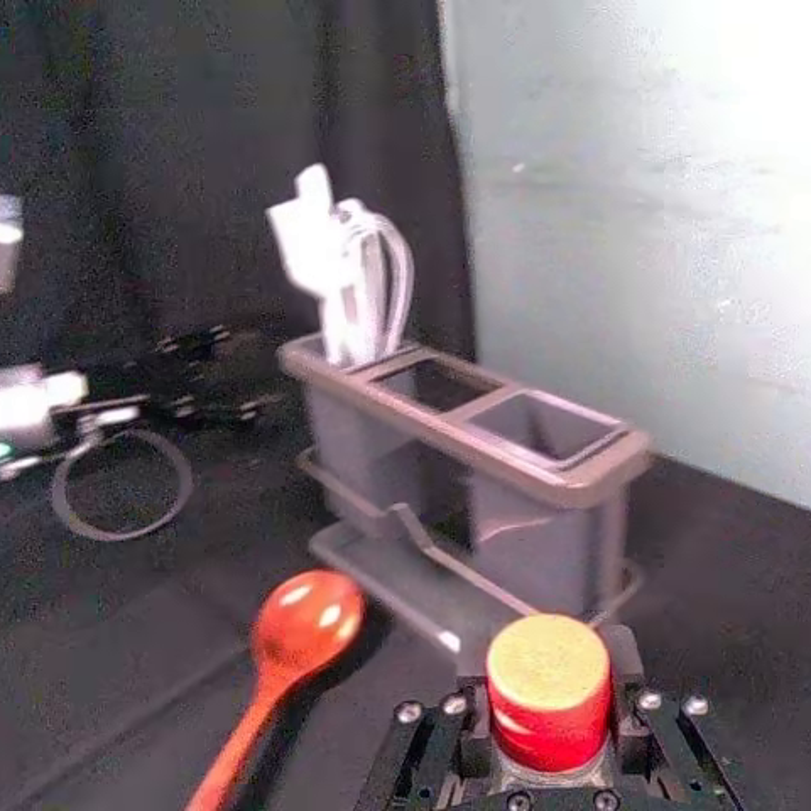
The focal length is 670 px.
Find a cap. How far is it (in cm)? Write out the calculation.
Location: (551, 690)
Endpoints: (549, 614), (549, 772)
Span in pixels = 772 - 614 = 158 px
Actual span ≈ 3.0 cm
Distance = focal length * actual span / span in pixels = 670 * 3.0 / 158 = 12.7 cm
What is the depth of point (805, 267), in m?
0.76
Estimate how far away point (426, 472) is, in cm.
45.0
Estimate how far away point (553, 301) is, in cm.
102.7
